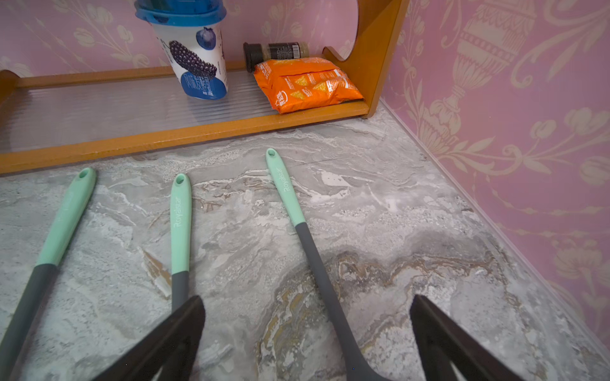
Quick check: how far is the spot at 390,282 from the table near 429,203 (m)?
approx. 0.105 m
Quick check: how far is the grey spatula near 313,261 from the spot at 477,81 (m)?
approx. 0.303 m
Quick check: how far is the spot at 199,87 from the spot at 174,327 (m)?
approx. 0.299 m
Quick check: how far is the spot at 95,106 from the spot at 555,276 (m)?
approx. 0.617 m
